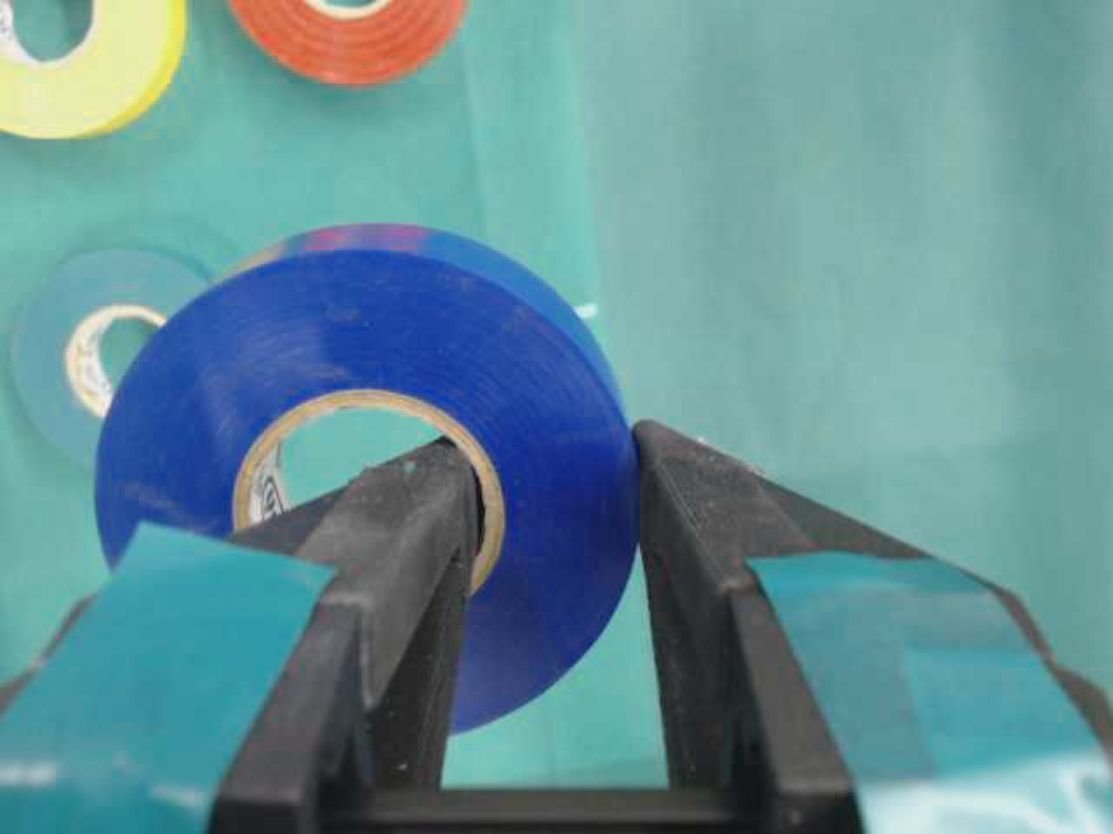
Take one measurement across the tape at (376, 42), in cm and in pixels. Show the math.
Real size ≈ 5.6 cm
Edges: (256, 42), (446, 42)
Size in pixels = 446 − 256 = 190 px
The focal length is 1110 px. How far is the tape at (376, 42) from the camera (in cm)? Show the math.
Distance = focal length × real size ÷ size in pixels = 1110 × 5.6 ÷ 190 = 32.7 cm
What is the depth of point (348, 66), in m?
0.33
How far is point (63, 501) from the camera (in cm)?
37.3
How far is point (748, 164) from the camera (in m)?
0.37
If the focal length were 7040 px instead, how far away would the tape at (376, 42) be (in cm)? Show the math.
Distance = focal length × real size ÷ size in pixels = 7040 × 5.6 ÷ 190 = 207.5 cm
